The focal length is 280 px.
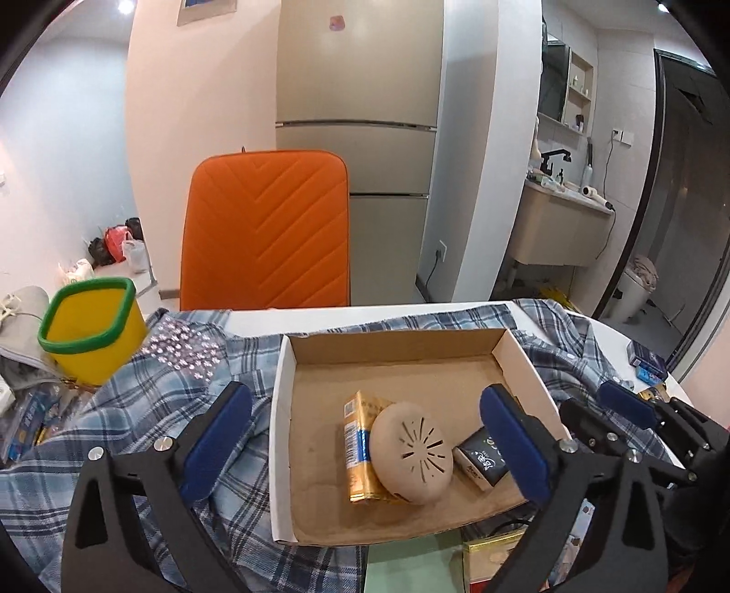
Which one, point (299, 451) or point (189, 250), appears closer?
point (299, 451)

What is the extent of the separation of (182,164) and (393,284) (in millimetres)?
1211

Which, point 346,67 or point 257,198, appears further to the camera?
point 346,67

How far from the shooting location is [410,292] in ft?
3.832

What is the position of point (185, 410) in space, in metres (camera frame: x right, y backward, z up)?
(-0.157, -0.199, -0.093)

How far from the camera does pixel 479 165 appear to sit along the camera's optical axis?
0.963 meters

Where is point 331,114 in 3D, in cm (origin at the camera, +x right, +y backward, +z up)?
(-9.8, -69.5, 56.9)

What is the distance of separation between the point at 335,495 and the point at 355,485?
3.6cm

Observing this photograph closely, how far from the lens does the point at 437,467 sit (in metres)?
0.178

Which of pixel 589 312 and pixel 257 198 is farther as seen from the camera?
pixel 589 312

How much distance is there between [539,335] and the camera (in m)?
0.346

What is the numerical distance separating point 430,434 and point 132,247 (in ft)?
7.914

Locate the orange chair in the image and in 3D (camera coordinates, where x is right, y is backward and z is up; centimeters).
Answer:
(267, 232), at (-18.2, -49.5, 13.6)

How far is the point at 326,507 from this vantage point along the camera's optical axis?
0.544ft

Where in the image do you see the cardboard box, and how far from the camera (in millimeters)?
[524, 360], 251 millimeters

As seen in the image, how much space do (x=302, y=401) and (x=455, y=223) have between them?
1196mm

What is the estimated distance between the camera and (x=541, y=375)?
10.86 inches

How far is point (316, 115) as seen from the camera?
2.263 ft

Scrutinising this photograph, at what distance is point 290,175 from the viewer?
0.450 meters
